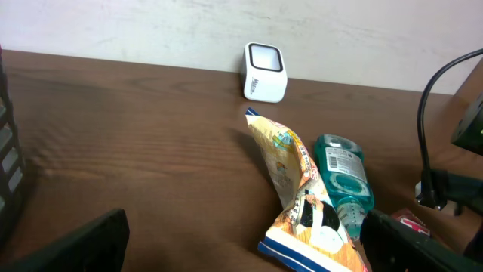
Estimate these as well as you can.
How far must the jaws travel forward to reach the level of the yellow snack bag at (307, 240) in inches? 2.8 in
I need to know whether the teal bottle is less than 8 in from the hand's fingertips. No
If you want to line up with the small white box-shaped scanner, is it a left or a right move? Right
what's the forward distance to the small white box-shaped scanner from the fingertips along the gripper's pointing direction
Give it in inches. 16.9 in
How much should the hand move in the plane perpendicular to the gripper's axis to point right at the yellow snack bag in inches? Right: 2.1 in; down: 3.6 in
